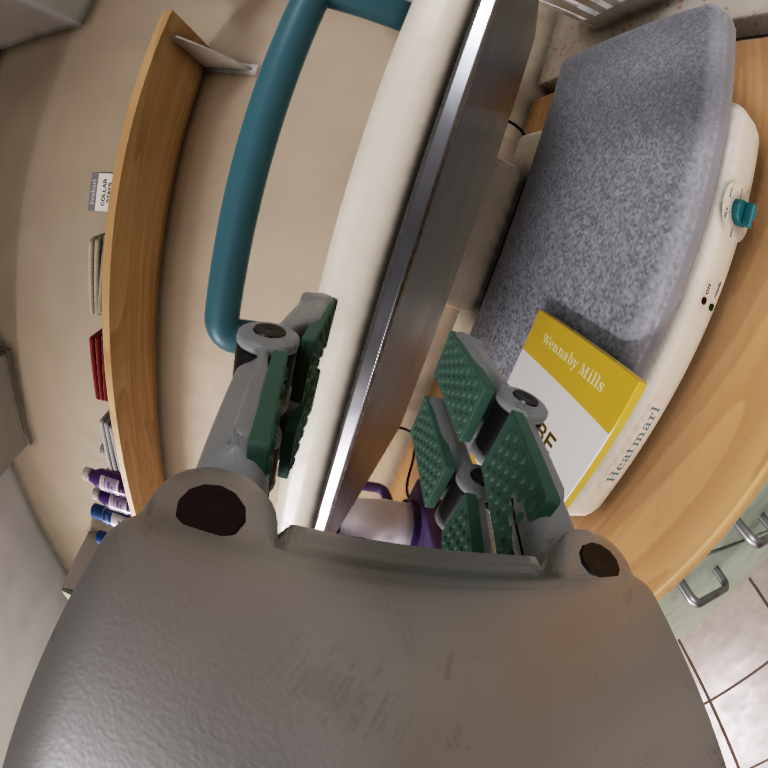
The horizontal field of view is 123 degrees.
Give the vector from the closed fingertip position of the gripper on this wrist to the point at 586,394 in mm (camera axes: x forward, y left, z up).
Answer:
(97, -146, -5)

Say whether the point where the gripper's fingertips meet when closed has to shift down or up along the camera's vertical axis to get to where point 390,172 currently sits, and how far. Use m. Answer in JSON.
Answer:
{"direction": "up", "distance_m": 0.105}

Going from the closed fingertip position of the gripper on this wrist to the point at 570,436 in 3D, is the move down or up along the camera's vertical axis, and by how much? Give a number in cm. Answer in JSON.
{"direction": "down", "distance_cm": 3.5}

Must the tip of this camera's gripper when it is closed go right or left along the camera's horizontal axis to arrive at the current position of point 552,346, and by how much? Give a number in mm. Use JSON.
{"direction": "right", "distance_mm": 142}

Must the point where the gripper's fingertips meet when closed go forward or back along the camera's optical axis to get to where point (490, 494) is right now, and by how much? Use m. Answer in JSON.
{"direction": "back", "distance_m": 0.047}

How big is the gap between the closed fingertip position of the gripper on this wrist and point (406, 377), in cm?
21.4

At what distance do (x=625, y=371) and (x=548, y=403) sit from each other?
8.0 cm

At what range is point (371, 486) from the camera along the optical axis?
2.423ft

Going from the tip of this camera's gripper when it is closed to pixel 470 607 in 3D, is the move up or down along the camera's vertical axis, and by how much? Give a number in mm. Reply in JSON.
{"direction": "down", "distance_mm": 21}

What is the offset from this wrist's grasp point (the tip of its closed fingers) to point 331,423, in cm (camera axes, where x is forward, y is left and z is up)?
(8.9, 3.0, -2.1)

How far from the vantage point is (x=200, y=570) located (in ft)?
0.090

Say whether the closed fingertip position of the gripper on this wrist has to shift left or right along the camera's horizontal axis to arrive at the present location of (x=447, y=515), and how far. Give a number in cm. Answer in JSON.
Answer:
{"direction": "right", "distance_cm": 2.3}

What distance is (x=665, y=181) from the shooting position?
170 millimetres

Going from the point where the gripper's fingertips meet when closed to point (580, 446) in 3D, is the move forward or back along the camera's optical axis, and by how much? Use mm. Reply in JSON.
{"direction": "forward", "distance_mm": 92}

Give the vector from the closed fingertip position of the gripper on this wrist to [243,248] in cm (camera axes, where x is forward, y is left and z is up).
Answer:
(4.5, 7.3, 7.6)

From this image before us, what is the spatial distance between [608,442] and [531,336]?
135 millimetres

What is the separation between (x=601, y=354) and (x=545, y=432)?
0.078 meters

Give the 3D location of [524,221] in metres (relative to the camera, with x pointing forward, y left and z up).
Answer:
(0.365, -0.163, 0.188)

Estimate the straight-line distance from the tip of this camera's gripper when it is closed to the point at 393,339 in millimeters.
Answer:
80

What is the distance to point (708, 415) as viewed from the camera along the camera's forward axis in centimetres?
20.0
